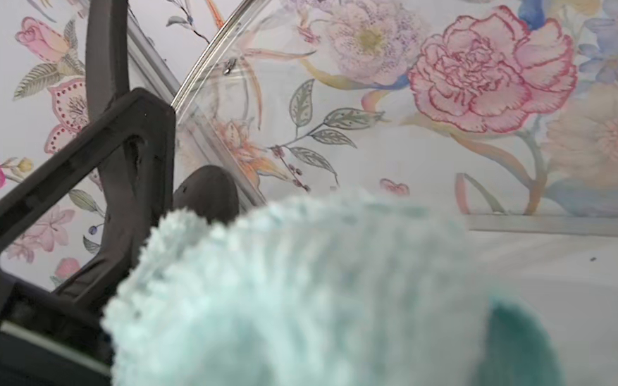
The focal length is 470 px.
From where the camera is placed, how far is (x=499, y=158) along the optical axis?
548mm

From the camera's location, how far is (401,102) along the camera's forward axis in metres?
0.554

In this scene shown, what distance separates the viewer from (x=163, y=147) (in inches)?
5.41

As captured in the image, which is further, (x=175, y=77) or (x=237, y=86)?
(x=175, y=77)

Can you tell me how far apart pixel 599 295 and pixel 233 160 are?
1.680 feet

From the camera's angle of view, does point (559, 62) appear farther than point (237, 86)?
No

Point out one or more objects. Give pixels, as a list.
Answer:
- cloth [291,369]

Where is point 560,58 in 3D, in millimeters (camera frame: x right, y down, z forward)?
(218, -114, 445)

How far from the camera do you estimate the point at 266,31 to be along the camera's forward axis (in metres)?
0.564

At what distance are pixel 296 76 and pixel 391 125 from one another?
0.426 feet

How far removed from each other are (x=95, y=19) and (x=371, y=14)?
0.396 meters

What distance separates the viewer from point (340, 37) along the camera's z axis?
52.7 cm

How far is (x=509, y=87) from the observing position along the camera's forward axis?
48.6 centimetres

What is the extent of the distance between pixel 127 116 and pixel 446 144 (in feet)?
1.592

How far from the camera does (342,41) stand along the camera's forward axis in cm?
52.9

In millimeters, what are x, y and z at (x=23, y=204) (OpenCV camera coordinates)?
(-67, 3, 104)

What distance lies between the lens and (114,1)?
135 mm
